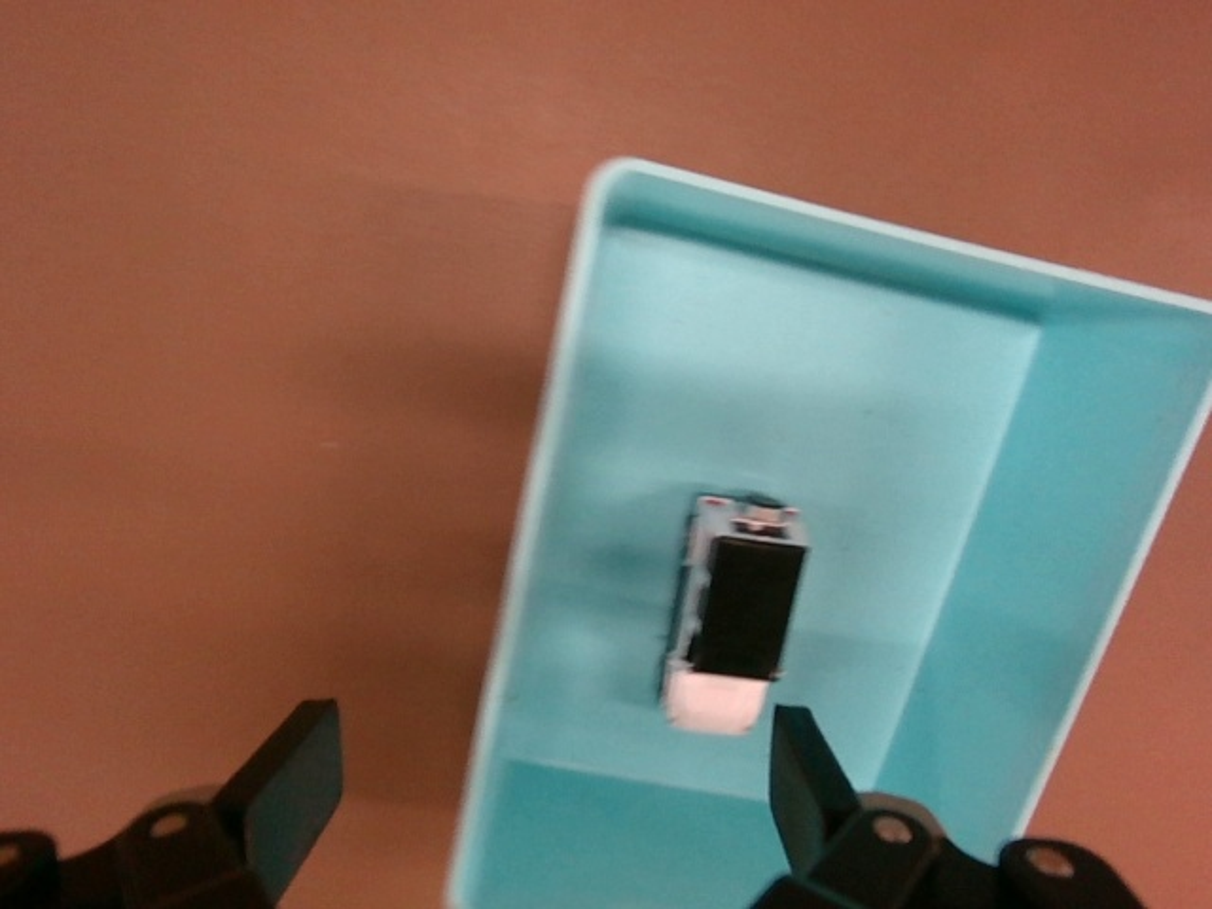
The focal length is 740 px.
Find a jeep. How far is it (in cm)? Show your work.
Location: (735, 612)
Endpoints: (674, 606), (787, 627)
Apparent span = sqrt((787 - 674)^2 + (627 - 606)^2) = 115 px
Real span ≈ 5.6 cm
Depth = focal length * real span / apparent span = 740 * 5.6 / 115 = 36.0 cm
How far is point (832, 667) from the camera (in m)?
0.403
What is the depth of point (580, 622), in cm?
39.0
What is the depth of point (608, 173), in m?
0.239
